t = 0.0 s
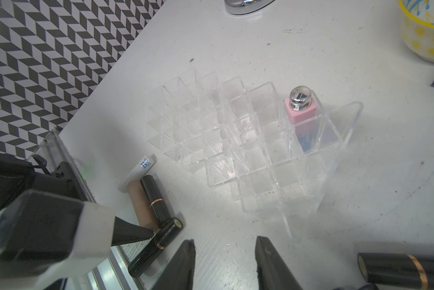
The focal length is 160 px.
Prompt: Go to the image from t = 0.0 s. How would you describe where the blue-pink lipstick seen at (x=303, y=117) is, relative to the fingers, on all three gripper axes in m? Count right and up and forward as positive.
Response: +0.070, +0.050, +0.076

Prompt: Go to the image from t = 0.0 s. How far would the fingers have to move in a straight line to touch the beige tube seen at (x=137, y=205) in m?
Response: 0.177

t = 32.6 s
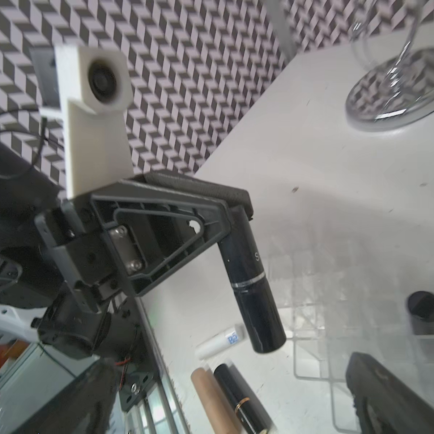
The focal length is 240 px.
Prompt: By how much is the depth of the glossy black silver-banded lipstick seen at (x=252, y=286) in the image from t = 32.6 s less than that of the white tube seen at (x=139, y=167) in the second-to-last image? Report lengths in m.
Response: 0.142

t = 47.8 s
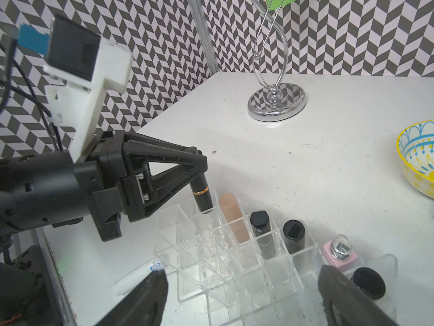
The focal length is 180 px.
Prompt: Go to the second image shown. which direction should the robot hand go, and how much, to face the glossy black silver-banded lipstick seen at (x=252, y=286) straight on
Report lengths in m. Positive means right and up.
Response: +0.013, +0.008

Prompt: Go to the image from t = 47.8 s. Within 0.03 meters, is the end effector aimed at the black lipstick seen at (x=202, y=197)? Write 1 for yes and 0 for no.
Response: 0

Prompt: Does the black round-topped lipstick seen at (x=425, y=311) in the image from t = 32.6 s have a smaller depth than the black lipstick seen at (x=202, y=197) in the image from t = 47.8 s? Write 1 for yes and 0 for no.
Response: 1

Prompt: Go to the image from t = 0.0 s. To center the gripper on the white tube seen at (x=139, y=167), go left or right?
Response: left

